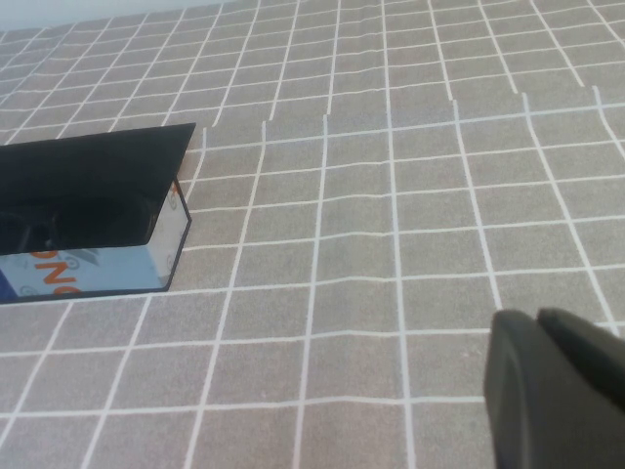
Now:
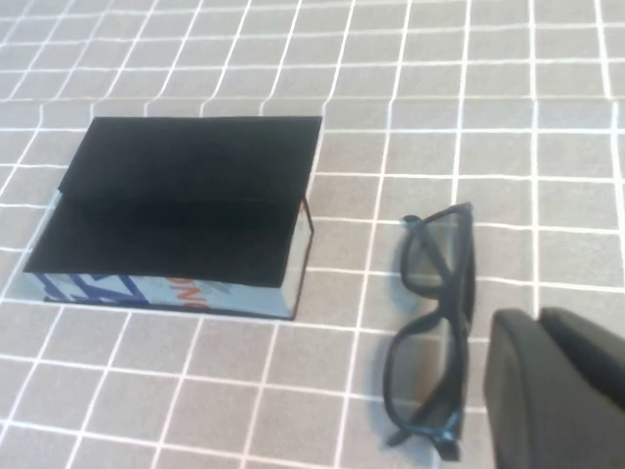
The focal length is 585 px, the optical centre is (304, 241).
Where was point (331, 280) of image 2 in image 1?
[206, 256]
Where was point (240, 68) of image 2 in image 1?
[132, 117]
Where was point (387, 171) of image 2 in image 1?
[262, 171]
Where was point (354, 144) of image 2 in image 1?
[233, 156]
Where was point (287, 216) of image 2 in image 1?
[158, 192]
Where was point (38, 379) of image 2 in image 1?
out of view
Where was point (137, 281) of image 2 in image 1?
[3, 266]
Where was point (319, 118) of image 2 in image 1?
[194, 124]
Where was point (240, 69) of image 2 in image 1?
[132, 118]
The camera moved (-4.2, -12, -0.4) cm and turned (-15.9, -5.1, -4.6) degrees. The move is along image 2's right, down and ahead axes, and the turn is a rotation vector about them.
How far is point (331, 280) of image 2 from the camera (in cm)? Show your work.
In image 1: (206, 256)
Lens distortion: small
Corrected for the turn = (206, 256) rotated by (15.9, 5.1, 4.6) degrees = (263, 85)
Parallax in y = 85 - 280 = -195 px
Pixels from centre = 85 - 241 = -156 px
Depth = (focal length × move down - pixels from centre × move ahead) / parallax = (585 × (-12) - (-156) × (-0.4)) / (-195) = (-7020 - 62.4) / (-195) = -7082.4 / (-195) = 36.3 cm
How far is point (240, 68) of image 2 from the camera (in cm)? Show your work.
In image 1: (132, 117)
Lens distortion: small
Corrected for the turn = (132, 117) rotated by (15.9, 5.1, 4.6) degrees = (190, -76)
Parallax in y = -76 - 68 = -144 px
Pixels from centre = -76 - 241 = -317 px
Depth = (focal length × move down - pixels from centre × move ahead) / parallax = (585 × (-12) - (-317) × (-0.4)) / (-144) = (-7020 - 126.8) / (-144) = -7146.8 / (-144) = 49.6 cm
